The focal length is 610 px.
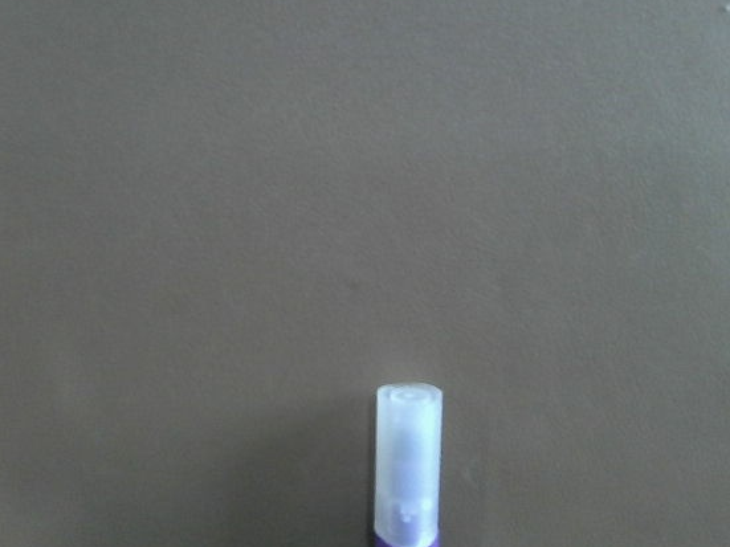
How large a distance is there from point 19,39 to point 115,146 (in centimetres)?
3.2

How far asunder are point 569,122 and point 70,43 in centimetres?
11.8

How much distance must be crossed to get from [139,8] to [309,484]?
0.399 feet

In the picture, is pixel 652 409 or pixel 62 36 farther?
pixel 652 409

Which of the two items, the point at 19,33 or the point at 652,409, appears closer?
the point at 19,33

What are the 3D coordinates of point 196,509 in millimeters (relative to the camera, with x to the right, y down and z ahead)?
(-43, 60, 156)

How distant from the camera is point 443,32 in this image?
14.2cm

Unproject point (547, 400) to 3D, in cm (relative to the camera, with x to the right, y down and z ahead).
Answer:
(4.6, 3.2, 15.6)

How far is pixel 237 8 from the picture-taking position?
13.9cm

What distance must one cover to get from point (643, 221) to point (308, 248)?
0.082m

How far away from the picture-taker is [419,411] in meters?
0.143

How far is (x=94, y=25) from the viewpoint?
0.452ft

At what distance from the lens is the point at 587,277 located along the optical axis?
15.2cm

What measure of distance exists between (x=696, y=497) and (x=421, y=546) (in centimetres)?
7.5

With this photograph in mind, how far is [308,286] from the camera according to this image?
0.149 meters

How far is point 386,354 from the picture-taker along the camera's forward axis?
0.153m

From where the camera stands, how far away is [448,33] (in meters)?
0.142

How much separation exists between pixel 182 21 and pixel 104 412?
0.096m

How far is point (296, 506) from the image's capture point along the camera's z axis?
0.516 feet

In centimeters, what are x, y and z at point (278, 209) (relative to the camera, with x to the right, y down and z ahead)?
(-2.1, -1.5, 14.6)
